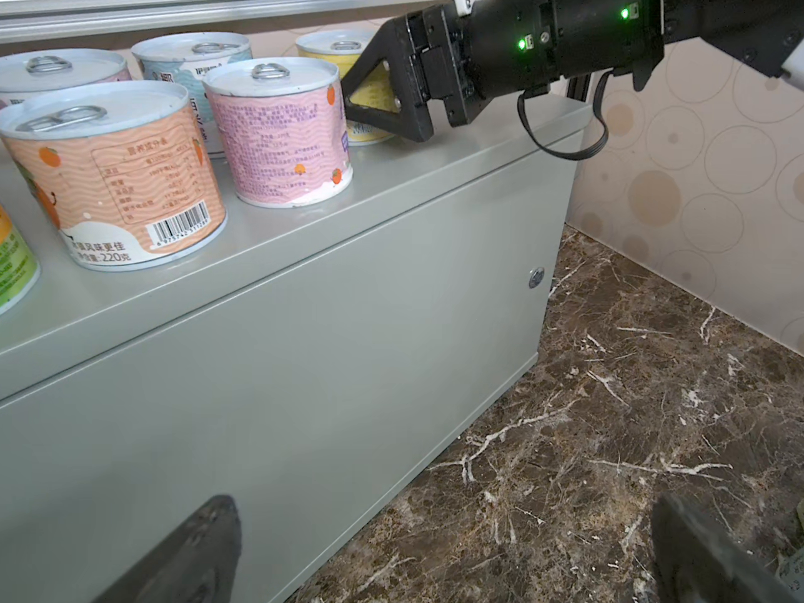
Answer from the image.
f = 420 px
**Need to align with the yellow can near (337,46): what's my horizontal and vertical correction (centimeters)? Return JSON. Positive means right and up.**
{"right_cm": -7.8, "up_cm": 9.2}

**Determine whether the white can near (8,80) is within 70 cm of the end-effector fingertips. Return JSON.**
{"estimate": true}

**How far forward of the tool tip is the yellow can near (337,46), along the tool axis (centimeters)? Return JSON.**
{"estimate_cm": 29.6}

